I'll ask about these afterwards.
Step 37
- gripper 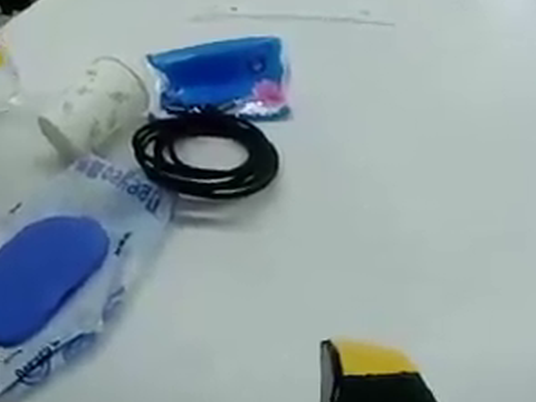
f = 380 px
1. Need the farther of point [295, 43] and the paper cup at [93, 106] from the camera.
point [295, 43]
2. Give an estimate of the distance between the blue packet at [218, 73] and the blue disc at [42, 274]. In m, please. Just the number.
0.235
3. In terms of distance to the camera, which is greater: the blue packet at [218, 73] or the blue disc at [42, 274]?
blue packet
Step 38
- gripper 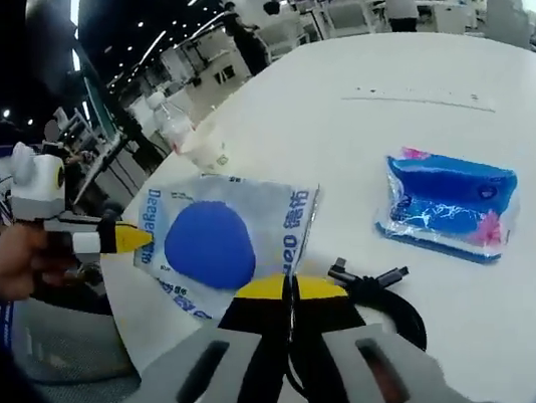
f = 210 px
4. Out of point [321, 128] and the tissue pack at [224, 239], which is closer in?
tissue pack at [224, 239]
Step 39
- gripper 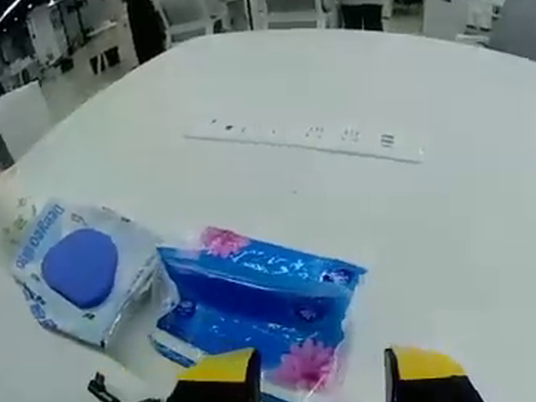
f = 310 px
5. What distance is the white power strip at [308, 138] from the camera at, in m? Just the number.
0.356
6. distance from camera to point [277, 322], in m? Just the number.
0.178
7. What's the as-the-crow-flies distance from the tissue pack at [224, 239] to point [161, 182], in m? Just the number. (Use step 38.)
0.392
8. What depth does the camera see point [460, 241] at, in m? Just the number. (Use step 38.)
0.121
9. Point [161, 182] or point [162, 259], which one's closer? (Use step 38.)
point [162, 259]
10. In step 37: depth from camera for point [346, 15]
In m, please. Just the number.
0.497
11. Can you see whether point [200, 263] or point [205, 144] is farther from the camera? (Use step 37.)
point [205, 144]
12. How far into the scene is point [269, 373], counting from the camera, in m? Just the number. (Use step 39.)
0.165
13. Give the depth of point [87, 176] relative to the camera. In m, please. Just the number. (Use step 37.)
0.269
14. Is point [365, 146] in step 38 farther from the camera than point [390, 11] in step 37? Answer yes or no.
No.
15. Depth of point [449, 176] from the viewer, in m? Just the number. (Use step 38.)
0.127
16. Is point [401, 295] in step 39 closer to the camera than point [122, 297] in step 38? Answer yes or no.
Yes.
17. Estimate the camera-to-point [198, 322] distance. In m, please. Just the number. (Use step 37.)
0.209
